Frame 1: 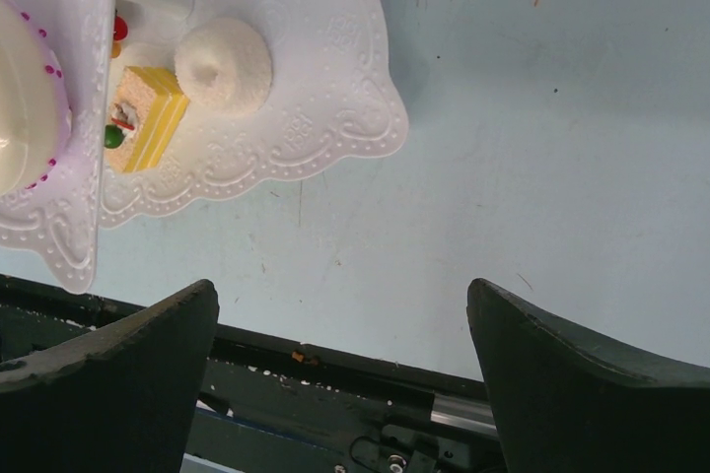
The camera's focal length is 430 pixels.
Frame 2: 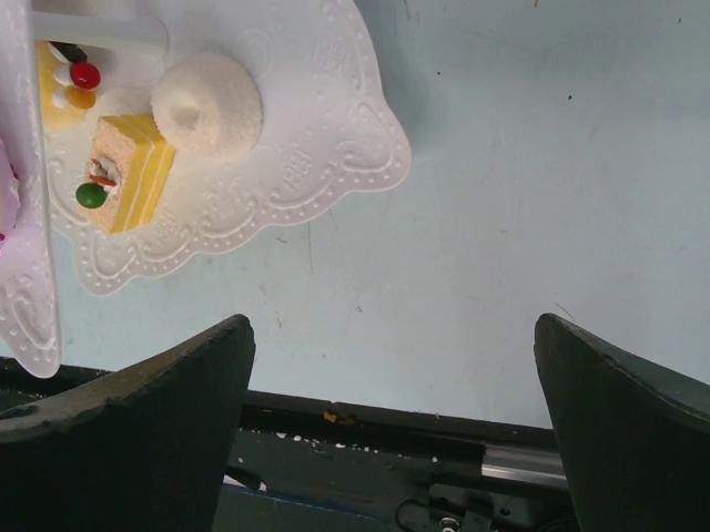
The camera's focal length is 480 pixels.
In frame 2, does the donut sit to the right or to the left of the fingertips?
left
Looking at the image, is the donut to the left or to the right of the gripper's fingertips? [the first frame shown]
left
